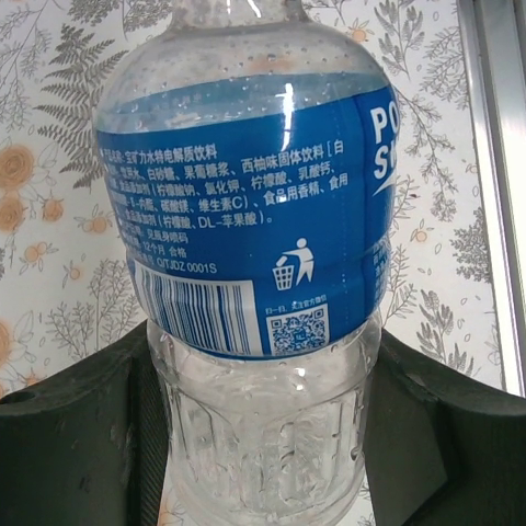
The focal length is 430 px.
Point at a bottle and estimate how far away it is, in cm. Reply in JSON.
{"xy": [246, 126], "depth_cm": 7.1}
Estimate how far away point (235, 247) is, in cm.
7.8
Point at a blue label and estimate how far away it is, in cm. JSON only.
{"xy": [255, 219], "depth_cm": 7.6}
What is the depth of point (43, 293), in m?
0.336
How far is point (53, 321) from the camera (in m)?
0.330
